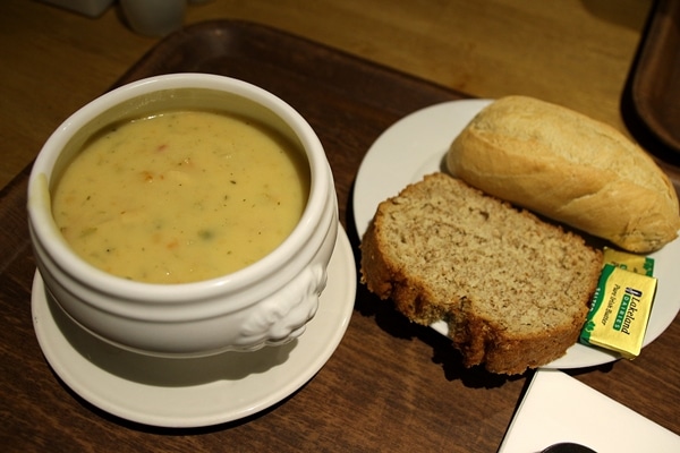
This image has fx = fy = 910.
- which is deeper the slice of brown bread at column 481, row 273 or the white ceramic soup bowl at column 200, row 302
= slice of brown bread
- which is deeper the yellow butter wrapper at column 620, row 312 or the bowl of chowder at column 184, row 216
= yellow butter wrapper
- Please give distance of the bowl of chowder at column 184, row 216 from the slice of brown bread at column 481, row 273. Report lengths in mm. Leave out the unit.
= 169
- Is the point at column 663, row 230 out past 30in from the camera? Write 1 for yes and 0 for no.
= 0
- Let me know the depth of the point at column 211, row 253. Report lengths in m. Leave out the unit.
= 0.363
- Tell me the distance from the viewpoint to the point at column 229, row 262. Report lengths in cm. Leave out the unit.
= 36.1
